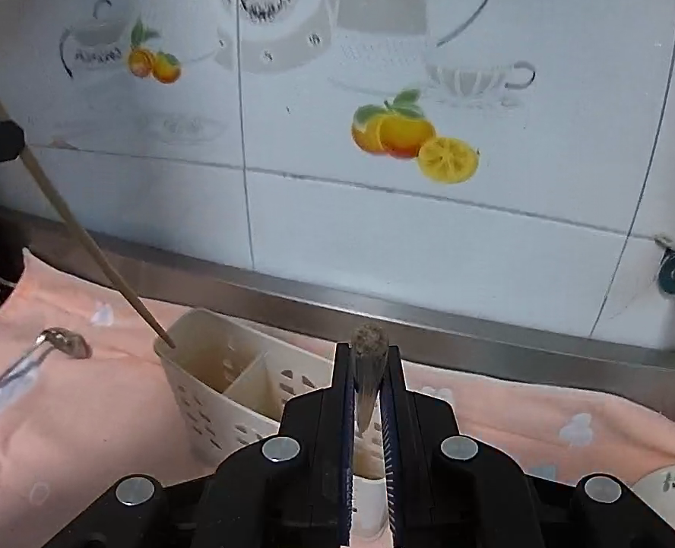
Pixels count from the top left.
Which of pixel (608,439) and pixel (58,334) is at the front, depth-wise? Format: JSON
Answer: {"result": "pixel (608,439)"}
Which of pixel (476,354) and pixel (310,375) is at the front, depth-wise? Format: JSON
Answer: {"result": "pixel (310,375)"}
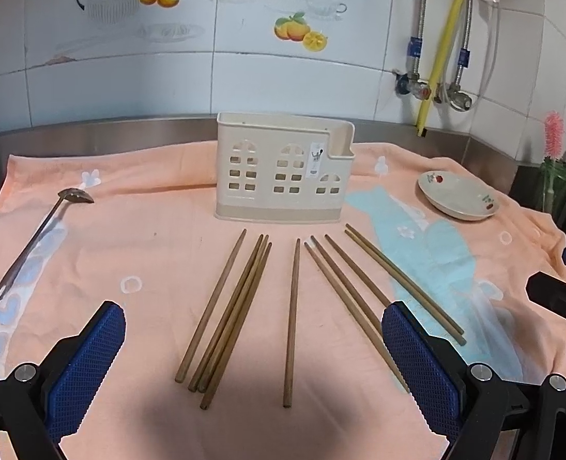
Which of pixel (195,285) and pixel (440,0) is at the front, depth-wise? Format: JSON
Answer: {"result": "pixel (195,285)"}
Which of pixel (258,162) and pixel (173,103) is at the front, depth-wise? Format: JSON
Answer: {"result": "pixel (258,162)"}
